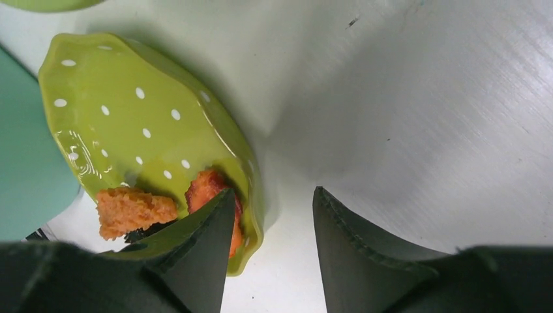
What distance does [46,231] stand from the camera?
479 millimetres

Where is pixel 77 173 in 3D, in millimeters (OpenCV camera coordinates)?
(-177, 13, 248)

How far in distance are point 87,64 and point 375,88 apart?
18.1 centimetres

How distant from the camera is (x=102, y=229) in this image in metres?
0.222

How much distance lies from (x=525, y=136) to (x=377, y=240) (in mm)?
77

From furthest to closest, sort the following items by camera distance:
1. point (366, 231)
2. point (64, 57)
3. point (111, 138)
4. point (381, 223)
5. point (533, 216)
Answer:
point (111, 138) → point (64, 57) → point (381, 223) → point (533, 216) → point (366, 231)

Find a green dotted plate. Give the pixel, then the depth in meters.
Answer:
[143, 124], 0.193 meters

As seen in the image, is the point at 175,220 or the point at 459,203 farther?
the point at 175,220

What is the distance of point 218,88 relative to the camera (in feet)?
0.515

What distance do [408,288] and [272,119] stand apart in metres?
0.115

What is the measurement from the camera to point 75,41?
0.159m

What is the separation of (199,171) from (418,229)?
0.137 meters

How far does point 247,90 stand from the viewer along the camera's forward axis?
149 mm

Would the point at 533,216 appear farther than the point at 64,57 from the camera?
No

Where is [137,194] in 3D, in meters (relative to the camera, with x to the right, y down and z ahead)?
(-0.108, 0.028, 0.217)

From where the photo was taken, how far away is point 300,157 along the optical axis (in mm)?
156

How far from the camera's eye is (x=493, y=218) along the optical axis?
125 mm

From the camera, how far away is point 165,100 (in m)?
0.168
